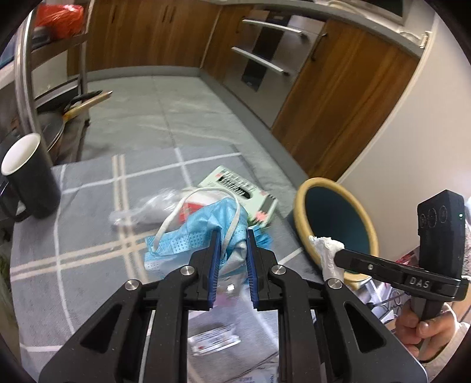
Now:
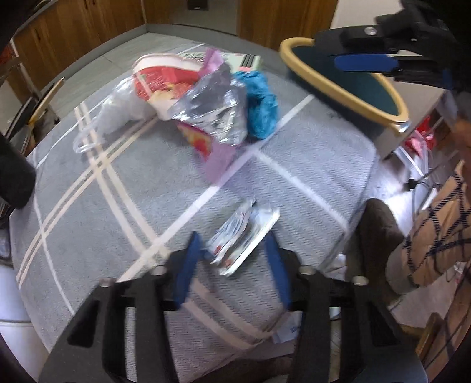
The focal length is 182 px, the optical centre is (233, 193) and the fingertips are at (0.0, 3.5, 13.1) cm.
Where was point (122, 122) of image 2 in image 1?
[157, 221]
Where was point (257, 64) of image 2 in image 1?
[272, 212]
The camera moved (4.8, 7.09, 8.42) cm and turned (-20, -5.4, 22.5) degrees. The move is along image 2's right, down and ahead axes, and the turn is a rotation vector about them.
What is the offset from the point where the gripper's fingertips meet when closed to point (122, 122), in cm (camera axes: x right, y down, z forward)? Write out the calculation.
In image 1: (157, 221)
Lens distortion: too large to triangulate
Depth ≈ 16.8 cm
Right of the camera ≈ -12.7 cm
Down from the camera ≈ -8.2 cm
From the fingertips = (right, down, depth) − fingertips = (-12.7, -8.2, 16.8) − (0.0, 3.5, 13.1) = (-12.7, -11.7, 3.7) cm
Between the fingers? no
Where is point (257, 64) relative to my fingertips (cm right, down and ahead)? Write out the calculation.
In image 1: (272, 212)
Lens distortion: too large to triangulate
Depth ≈ 20.0 cm
Right of the camera ≈ 3.4 cm
Down from the camera ≈ -17.5 cm
From the fingertips = (right, down, depth) − fingertips = (3.4, -17.5, 20.0) − (0.0, 3.5, 13.1) = (3.4, -21.0, 6.9) cm
Between the fingers? no
